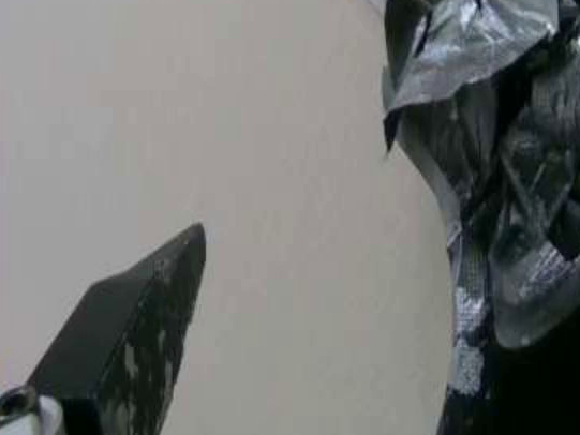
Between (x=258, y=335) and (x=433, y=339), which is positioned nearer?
(x=433, y=339)

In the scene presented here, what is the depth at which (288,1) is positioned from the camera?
0.701 feet

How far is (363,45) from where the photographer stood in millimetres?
189

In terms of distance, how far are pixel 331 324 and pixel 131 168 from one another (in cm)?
16.8

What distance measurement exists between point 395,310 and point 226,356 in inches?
4.41

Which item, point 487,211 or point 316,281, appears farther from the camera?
point 316,281

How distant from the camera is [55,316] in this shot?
46.1cm

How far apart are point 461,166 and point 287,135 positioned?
10.0cm

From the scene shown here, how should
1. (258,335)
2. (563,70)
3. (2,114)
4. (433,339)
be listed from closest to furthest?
(563,70) < (433,339) < (258,335) < (2,114)

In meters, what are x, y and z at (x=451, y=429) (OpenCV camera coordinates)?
(0.045, 0.044, 0.144)

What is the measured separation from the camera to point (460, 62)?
0.123 m

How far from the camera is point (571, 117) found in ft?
0.360

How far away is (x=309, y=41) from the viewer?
208mm

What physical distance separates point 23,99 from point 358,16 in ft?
1.196

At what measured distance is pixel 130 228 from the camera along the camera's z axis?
0.340m

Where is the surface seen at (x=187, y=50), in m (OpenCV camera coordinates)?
(-0.052, -0.064, 0.270)

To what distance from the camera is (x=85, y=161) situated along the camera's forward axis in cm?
37.9

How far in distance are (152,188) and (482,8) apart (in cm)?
22.8

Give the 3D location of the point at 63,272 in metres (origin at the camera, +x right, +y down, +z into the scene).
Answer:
(-0.177, 0.032, 0.433)

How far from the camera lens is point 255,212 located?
0.244m

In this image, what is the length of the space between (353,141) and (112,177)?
20.5 cm

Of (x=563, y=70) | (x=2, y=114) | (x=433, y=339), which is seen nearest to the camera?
(x=563, y=70)

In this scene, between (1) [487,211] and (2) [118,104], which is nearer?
(1) [487,211]
